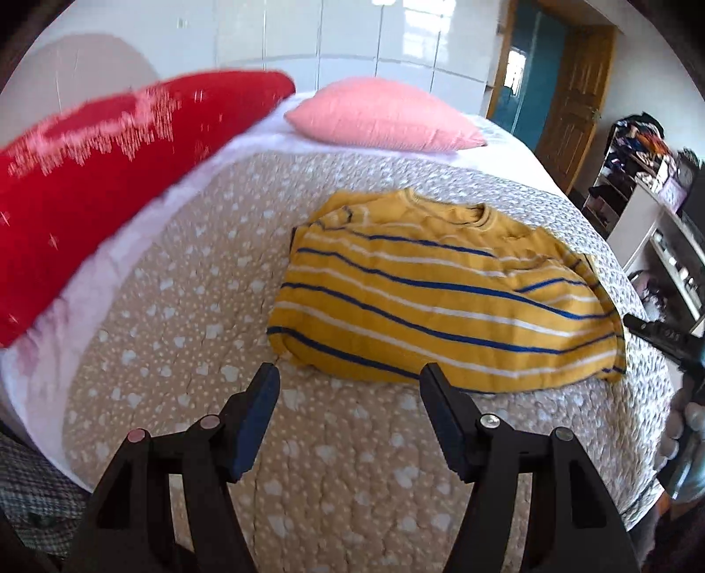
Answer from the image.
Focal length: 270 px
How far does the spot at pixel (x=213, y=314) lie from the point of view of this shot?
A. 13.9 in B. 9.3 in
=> B
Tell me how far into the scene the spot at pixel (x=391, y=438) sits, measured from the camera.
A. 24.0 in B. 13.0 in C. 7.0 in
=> C
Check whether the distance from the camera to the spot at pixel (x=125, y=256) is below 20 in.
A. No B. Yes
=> B
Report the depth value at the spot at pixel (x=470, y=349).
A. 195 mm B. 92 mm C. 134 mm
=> A
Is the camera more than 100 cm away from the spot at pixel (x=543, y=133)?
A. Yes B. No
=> A
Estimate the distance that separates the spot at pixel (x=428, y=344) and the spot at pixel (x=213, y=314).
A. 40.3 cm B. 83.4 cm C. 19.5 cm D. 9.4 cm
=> C
